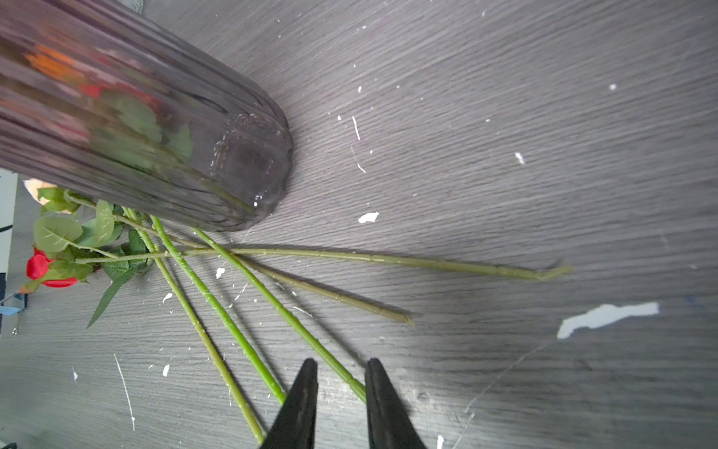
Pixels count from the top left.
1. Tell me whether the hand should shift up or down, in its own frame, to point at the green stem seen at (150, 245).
down
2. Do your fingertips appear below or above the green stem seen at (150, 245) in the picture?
below
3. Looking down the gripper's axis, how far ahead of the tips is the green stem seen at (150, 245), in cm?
15.1 cm
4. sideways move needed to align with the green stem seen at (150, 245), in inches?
7.3 in to the left
